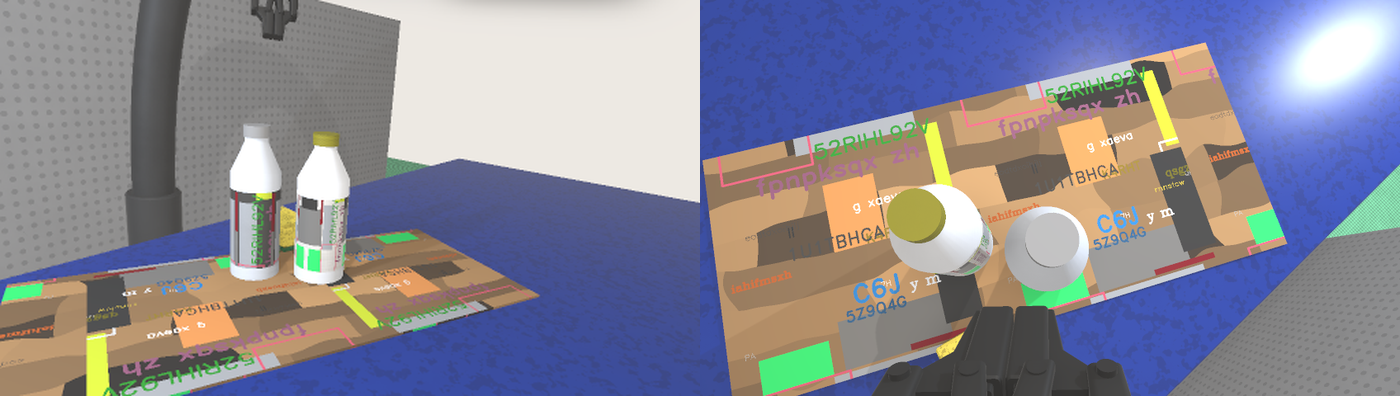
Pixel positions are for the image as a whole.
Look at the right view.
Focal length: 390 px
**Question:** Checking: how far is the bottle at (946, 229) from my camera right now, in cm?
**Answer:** 24.1 cm.

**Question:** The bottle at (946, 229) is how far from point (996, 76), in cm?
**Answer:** 24.5 cm.

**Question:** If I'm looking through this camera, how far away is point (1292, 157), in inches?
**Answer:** 17.1 in.

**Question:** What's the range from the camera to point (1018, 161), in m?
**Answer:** 0.411 m.

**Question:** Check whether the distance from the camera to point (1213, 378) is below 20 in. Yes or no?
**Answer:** No.

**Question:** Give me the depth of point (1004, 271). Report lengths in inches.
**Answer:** 15.2 in.

